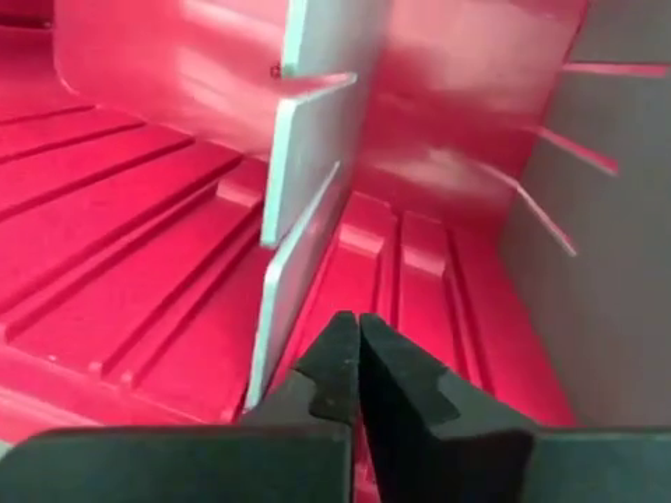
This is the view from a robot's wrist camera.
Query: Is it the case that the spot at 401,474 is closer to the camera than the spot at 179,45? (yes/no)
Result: yes
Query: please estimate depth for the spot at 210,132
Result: Roughly 0.252 m.
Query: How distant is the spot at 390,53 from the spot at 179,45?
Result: It's about 0.113 m.
